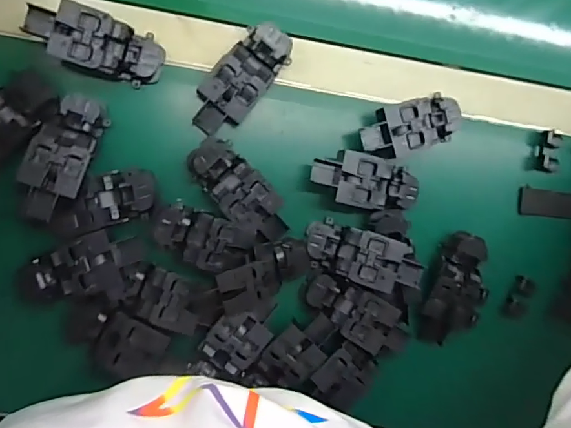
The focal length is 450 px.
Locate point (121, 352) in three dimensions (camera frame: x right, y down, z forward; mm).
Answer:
(-129, 109, 354)

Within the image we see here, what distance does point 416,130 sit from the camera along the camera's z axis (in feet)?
1.26

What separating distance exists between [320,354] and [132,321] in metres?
0.16

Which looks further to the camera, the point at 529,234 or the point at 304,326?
the point at 529,234

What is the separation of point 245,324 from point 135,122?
0.623 feet

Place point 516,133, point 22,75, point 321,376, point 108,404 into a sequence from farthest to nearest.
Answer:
point 516,133 > point 321,376 > point 22,75 > point 108,404

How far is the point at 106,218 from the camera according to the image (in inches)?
13.66

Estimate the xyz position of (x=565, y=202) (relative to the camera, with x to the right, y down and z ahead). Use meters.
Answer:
(0.262, -0.011, 0.433)

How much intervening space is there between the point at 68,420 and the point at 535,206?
41.6 cm

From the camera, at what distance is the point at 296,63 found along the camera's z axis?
0.38m

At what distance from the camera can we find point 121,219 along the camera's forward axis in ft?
1.15

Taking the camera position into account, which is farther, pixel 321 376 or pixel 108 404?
pixel 321 376

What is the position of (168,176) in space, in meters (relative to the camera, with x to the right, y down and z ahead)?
(-0.098, -0.031, 0.372)

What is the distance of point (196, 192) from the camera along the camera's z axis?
37.2 centimetres

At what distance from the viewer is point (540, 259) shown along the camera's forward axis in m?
0.44

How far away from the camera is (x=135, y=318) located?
35.6 centimetres

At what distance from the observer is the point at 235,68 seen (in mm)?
355

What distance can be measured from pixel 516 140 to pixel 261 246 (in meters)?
0.27

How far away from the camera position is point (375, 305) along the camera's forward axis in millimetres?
394

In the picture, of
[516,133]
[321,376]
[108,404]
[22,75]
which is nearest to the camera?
[108,404]

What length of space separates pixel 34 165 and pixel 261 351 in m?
0.23

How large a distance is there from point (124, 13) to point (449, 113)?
0.28 metres

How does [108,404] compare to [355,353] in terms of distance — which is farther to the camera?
[355,353]
